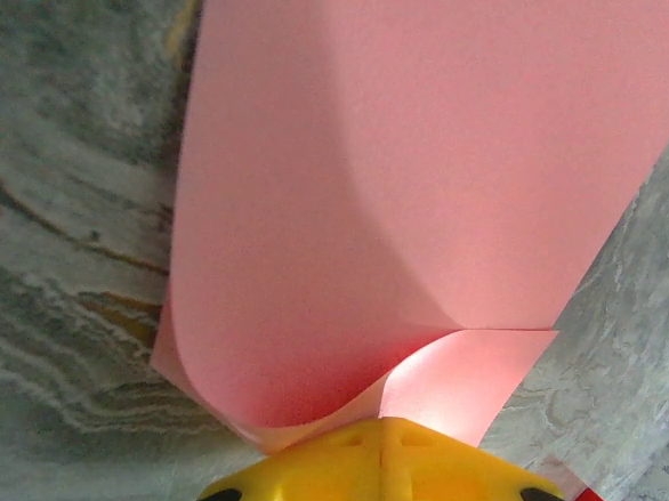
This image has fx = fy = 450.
Operator: What move do the gripper fingers need, in their own frame, to reach the paper @ (409,174), in inches?
Robot: 0.2 inches to the right, 2.3 inches up and 0.2 inches back to reach the paper @ (409,174).
